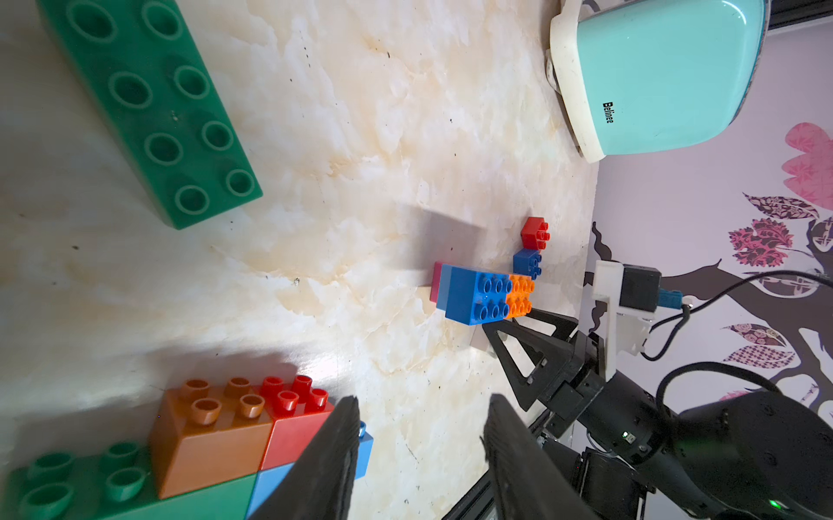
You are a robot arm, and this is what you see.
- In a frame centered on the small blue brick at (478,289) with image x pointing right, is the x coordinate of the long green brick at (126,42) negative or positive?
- negative
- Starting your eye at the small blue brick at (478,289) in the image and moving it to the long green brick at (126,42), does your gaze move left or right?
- left
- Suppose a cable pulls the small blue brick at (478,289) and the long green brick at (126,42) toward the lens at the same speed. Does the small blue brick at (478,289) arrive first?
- no
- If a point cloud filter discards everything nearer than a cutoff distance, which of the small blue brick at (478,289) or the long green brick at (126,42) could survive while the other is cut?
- the small blue brick
